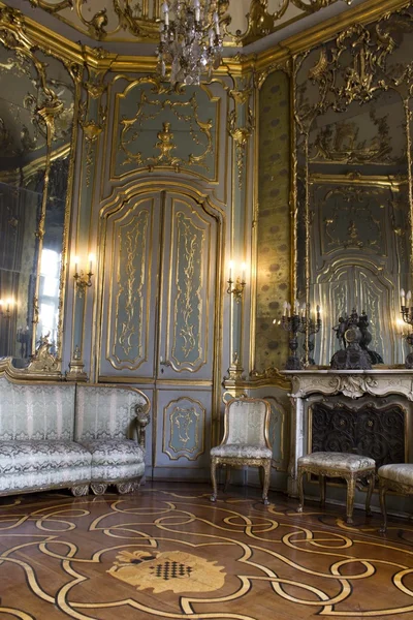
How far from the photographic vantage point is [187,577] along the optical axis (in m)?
2.71

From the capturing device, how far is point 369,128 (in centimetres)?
516

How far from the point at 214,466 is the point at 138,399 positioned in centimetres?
104

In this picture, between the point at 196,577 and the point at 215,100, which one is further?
the point at 215,100

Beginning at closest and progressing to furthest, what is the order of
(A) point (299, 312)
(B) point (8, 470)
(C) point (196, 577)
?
(C) point (196, 577)
(B) point (8, 470)
(A) point (299, 312)

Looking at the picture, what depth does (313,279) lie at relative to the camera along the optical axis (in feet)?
17.4

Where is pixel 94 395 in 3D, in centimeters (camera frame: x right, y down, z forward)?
(-106, 81, 534)

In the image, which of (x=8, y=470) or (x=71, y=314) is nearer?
(x=8, y=470)

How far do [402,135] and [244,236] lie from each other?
1.84 meters

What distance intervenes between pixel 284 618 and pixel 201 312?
3821mm

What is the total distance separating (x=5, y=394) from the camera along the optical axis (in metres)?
4.89

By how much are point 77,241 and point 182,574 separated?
3.96m

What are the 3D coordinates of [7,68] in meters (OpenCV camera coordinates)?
(-1.97, -2.39, 5.57)

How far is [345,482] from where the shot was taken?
4.71 m

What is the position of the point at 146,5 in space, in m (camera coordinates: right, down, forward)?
(-0.65, -3.30, 6.10)

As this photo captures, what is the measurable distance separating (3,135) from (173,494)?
370 centimetres

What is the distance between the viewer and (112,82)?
20.5ft

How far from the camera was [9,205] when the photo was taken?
5379 millimetres

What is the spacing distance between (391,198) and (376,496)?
2.50m

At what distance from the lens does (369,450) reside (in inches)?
182

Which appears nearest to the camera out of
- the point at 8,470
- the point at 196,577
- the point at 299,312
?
the point at 196,577

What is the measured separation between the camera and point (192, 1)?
3967 mm

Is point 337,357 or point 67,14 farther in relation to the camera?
point 67,14
